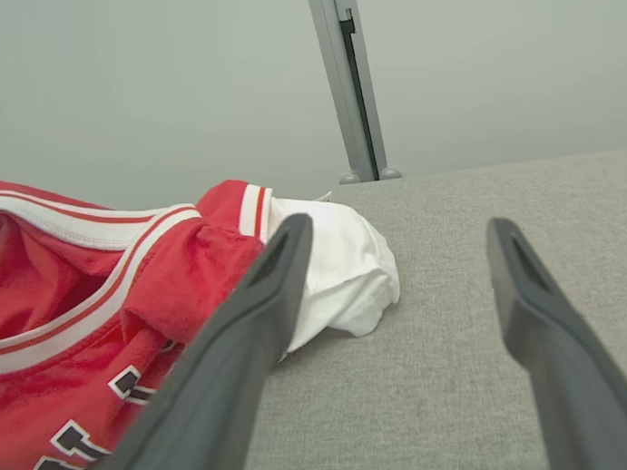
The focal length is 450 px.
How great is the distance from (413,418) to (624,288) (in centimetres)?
14.5

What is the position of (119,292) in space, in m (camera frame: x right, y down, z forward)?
(-0.101, 0.030, 0.260)

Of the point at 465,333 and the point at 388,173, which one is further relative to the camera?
the point at 388,173

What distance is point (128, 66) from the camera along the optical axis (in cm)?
75.9

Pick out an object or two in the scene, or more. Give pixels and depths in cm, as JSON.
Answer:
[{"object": "garment", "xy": [71, 318], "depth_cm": 26.1}]

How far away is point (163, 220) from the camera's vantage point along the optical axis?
0.257 meters

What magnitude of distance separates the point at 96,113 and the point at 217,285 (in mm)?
716

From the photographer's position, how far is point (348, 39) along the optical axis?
0.662m

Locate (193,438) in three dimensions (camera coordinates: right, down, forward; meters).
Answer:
(-0.015, 0.027, 0.064)

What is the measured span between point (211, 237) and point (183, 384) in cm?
16.9

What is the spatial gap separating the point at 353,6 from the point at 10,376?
1.915 feet

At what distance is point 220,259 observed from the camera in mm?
230

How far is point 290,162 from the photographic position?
783mm

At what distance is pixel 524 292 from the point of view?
78 millimetres

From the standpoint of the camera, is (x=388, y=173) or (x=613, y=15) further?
(x=388, y=173)

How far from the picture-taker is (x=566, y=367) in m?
0.065

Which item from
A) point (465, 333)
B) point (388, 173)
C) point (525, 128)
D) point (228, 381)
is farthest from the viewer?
point (388, 173)

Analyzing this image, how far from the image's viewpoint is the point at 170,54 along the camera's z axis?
0.730 meters
